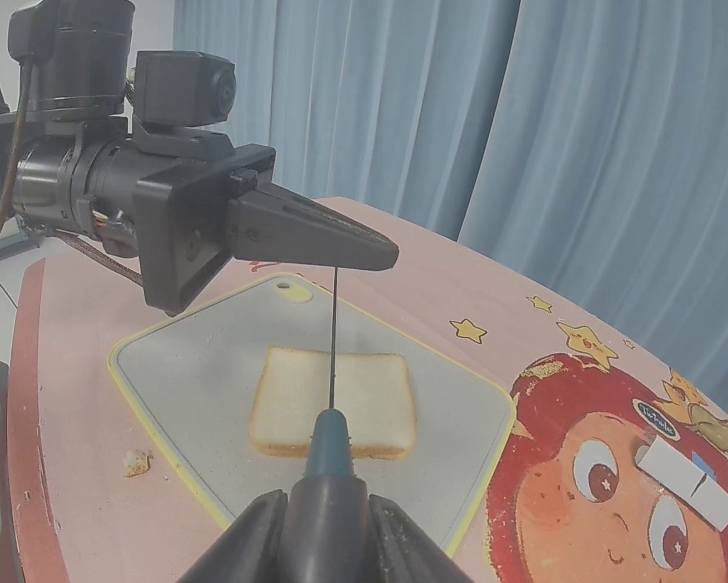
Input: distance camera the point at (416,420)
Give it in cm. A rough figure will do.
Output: About 19 cm.
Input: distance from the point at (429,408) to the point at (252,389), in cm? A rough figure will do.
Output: About 12 cm.
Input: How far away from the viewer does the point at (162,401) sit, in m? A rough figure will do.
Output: About 0.16 m.
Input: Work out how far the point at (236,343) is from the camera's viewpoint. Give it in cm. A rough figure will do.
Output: About 22 cm.
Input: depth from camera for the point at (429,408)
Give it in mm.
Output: About 196 mm.
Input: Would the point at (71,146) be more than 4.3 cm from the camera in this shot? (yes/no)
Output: Yes.
